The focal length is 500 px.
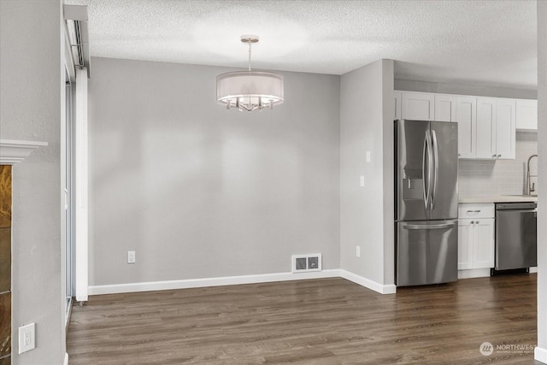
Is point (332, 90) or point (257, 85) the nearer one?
point (257, 85)

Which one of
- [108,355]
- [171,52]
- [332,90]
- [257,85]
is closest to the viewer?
[108,355]

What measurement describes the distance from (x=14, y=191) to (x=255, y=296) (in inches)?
113

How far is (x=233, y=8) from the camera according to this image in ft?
11.9

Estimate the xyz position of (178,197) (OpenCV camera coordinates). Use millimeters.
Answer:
(-1021, 156, 5340)

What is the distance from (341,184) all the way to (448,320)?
2247 mm

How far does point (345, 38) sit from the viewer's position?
440 cm

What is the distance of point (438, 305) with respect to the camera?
464 cm

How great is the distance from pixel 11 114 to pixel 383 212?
11.8ft

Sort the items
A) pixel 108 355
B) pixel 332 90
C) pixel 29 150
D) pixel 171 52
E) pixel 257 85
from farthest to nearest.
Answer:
pixel 332 90 → pixel 171 52 → pixel 257 85 → pixel 108 355 → pixel 29 150

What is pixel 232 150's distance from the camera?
5547mm

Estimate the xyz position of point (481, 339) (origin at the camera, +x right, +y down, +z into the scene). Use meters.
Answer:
(1.53, 1.16, 3.66)

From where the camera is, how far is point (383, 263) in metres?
5.13

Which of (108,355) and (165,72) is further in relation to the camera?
(165,72)

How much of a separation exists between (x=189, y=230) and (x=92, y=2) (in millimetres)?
2643

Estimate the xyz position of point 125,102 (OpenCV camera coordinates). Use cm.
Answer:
(-153, -83, 513)

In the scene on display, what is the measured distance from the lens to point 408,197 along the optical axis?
5.24 metres

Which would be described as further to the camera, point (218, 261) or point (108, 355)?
point (218, 261)

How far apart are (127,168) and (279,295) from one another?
80.0 inches

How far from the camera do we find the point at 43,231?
8.94 ft

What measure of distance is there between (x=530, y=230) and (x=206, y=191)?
3930 mm

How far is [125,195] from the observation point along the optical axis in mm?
5152

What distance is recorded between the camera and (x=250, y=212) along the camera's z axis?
5.64 meters
